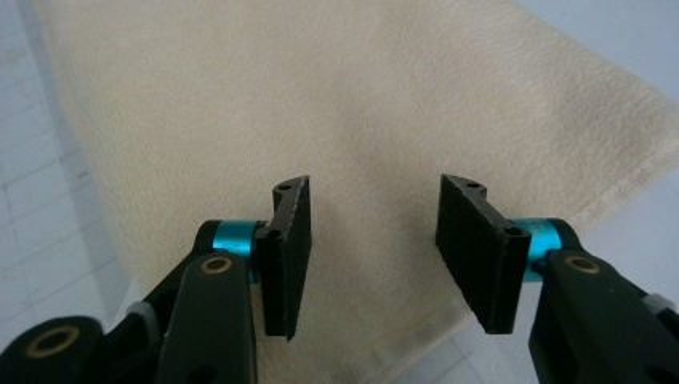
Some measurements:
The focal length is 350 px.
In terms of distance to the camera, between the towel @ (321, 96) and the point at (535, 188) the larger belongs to the towel @ (321, 96).
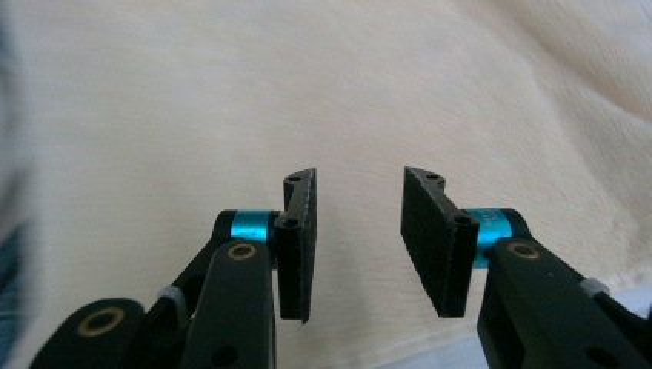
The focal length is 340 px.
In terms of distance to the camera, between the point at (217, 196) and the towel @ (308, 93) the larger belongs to the towel @ (308, 93).
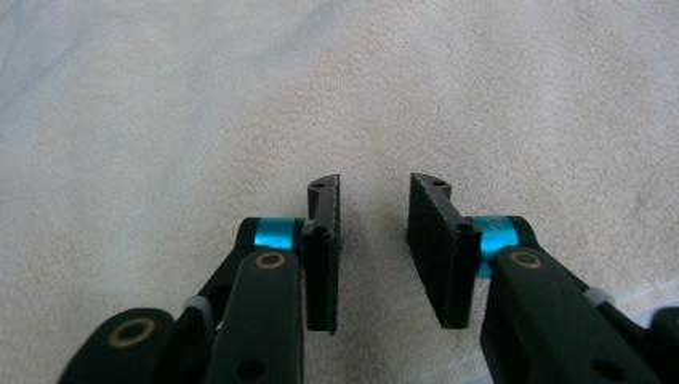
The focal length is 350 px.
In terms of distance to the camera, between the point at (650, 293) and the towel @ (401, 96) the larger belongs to the towel @ (401, 96).
